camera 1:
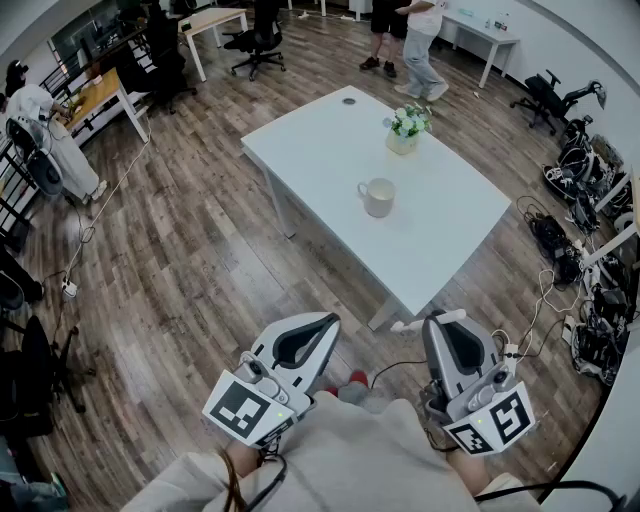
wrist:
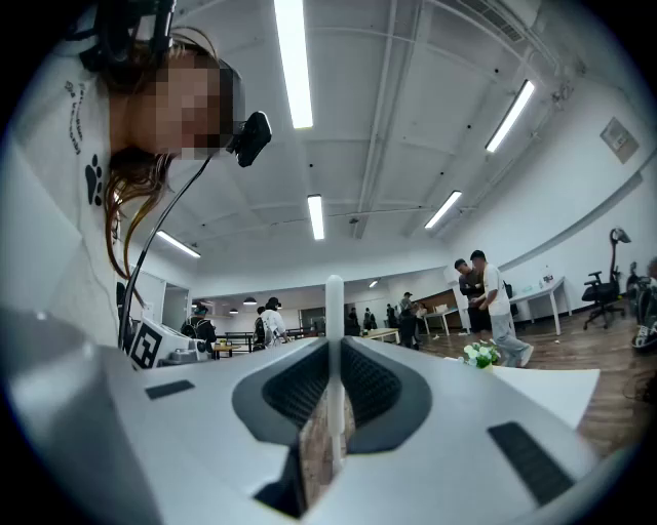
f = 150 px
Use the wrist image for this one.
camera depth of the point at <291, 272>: 4.33 m
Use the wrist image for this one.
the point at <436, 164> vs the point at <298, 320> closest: The point at <436, 164>
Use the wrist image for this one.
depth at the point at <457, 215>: 3.53 m
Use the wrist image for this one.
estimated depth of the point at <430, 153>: 2.25 m
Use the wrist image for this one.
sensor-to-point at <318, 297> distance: 5.74 m
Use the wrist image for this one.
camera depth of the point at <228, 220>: 3.53 m
